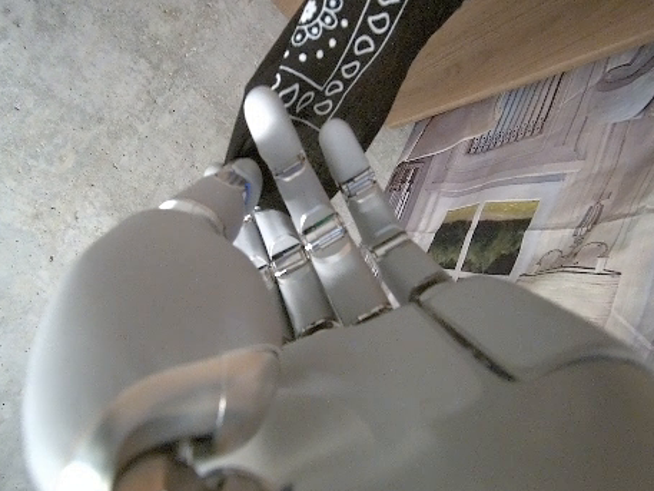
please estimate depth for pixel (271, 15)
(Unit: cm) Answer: Around 75.2 cm.
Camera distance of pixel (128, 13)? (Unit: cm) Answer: Its depth is about 60.7 cm.
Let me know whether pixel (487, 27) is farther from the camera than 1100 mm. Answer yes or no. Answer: no
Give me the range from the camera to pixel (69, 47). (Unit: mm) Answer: I'd estimate 562 mm.
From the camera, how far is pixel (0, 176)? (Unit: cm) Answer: Its depth is about 52.4 cm.
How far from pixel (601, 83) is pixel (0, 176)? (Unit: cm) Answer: It's about 102.9 cm.
